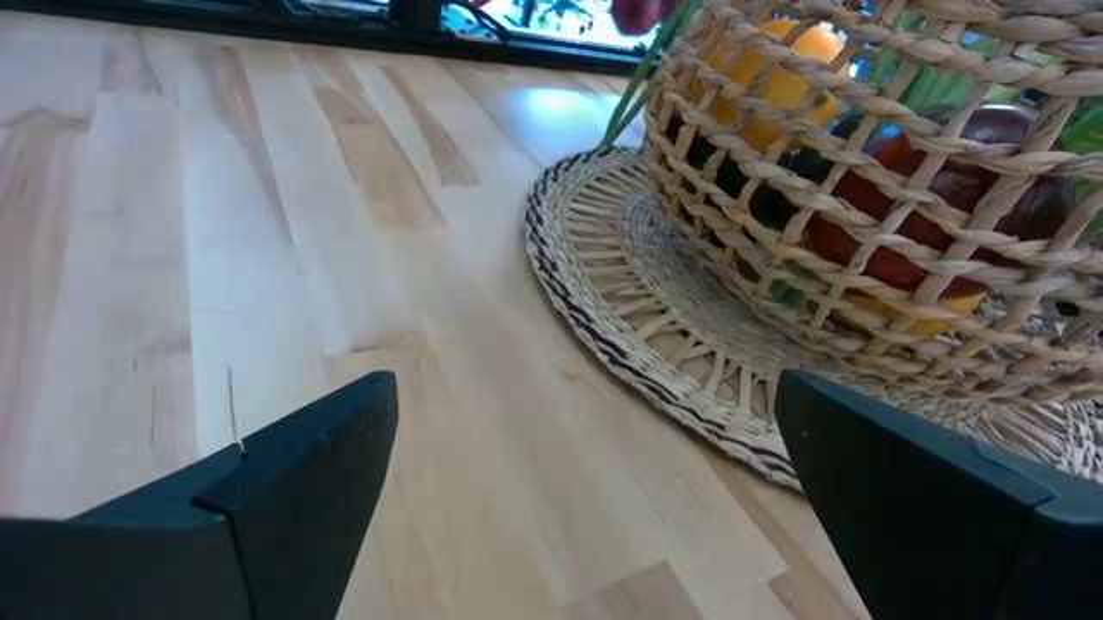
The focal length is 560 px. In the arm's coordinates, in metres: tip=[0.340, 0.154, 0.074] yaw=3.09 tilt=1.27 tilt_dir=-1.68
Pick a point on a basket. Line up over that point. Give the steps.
Basket: at (1005, 347)
Going straight down, the gripper lands at: (520, 614)
Offset right in the image ≈ 0.178 m
Offset up in the image ≈ 0.088 m
Image right, in the arm's axes = (cos(yaw), sin(yaw)) = (cos(3.09), sin(3.09)) = (-0.999, 0.052)
Image up, in the arm's axes = (-sin(yaw), cos(yaw)) = (-0.052, -0.999)
Move = offset right × image right + offset up × image up = 0.178 × (-0.999, 0.052) + 0.088 × (-0.052, -0.999) = (-0.182, -0.079) m
Goal = tip + move = (0.340, 0.154) + (-0.182, -0.079) = (0.158, 0.075) m
Distance to move = √((-0.182)² + (-0.079)²) = 0.198 m
Lined up before the move (within 0.02 m)? 0.198 ≥ 0.02, so no
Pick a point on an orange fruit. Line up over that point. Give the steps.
Orange fruit: at (817, 43)
Going straight down, the gripper lands at: (520, 614)
Offset right in the image ≈ 0.094 m
Offset up in the image ≈ 0.177 m
Image right, in the arm's axes = (cos(yaw), sin(yaw)) = (cos(3.09), sin(3.09)) = (-0.999, 0.052)
Image up, in the arm's axes = (-sin(yaw), cos(yaw)) = (-0.052, -0.999)
Move = offset right × image right + offset up × image up = 0.094 × (-0.999, 0.052) + 0.177 × (-0.052, -0.999) = (-0.103, -0.172) m
Goal = tip + move = (0.340, 0.154) + (-0.103, -0.172) = (0.237, -0.018) m
Distance to move = √((-0.103)² + (-0.172)²) = 0.200 m
Lined up before the move (within 0.02 m)? 0.200 ≥ 0.02, so no
